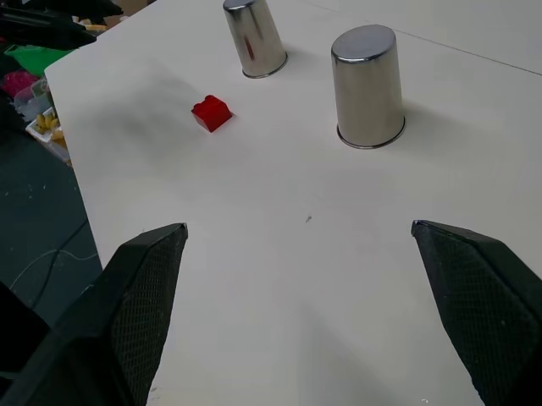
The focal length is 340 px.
The estimated depth of point (494, 240) from the camera is 76 millimetres.
The distance from the camera to point (351, 378) comes out to 174 millimetres.
Point (166, 270) has a depth from the camera of 83 millimetres.
From the lens, point (511, 355) is about 62 millimetres away.
The range offset of point (461, 137) beyond point (156, 341) is 183 millimetres.
A string stretched from point (461, 137) to point (511, 355) would measure 235 millimetres.
